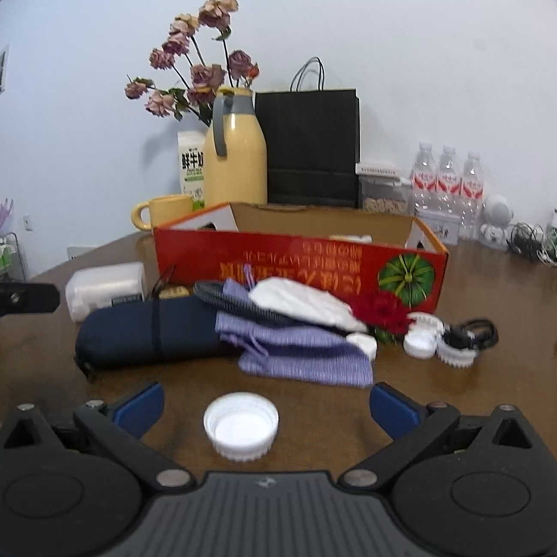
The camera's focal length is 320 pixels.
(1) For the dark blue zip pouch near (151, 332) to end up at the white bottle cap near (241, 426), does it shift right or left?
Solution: Right
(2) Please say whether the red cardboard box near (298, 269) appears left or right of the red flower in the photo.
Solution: Left
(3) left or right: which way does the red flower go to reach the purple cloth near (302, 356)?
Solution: Left
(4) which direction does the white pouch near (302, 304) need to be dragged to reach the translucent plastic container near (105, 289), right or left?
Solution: Left
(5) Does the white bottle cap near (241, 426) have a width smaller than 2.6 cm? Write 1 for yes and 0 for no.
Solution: 0
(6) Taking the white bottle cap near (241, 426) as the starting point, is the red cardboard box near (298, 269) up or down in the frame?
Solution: Up
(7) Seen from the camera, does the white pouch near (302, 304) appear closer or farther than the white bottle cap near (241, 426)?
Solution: Farther
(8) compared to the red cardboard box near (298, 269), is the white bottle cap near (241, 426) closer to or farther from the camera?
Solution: Closer
